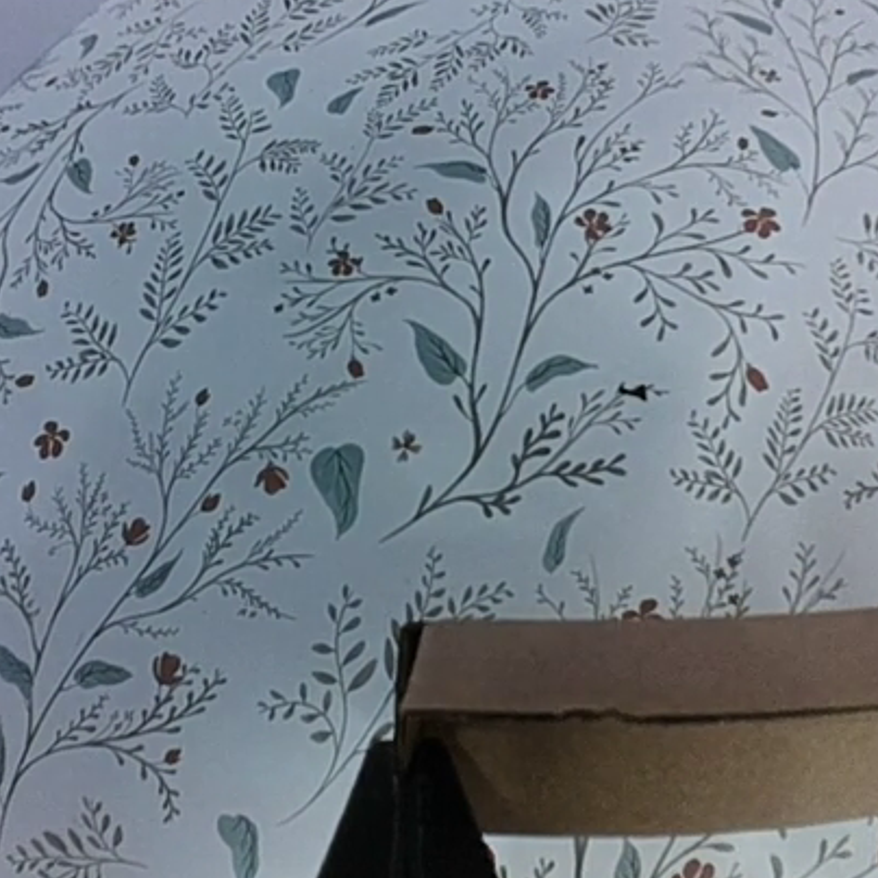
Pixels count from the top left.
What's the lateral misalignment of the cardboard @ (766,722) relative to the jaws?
Right by 0.048 metres.

